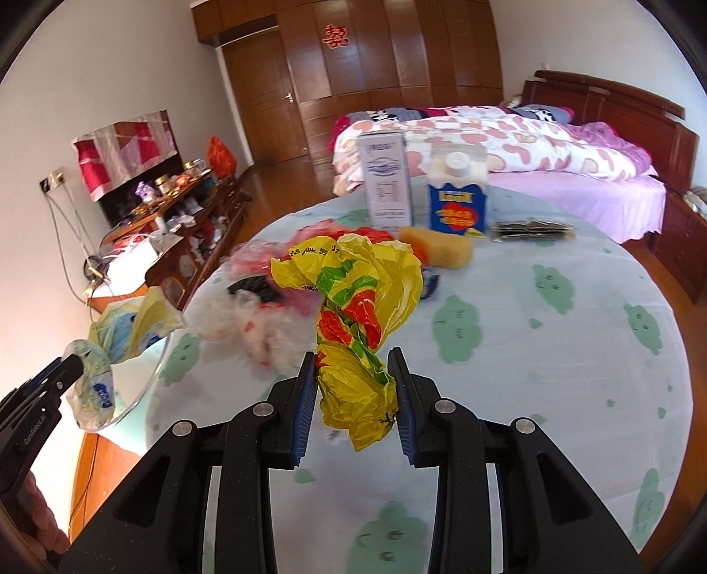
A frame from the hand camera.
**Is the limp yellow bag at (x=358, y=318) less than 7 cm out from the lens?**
Nope.

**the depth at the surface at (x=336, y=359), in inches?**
4.2

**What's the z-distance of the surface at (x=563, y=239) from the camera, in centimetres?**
26.5

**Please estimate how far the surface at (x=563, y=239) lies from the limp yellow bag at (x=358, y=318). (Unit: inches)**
12.5

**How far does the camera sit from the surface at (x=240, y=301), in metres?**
0.243

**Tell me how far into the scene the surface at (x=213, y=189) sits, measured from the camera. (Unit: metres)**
1.646

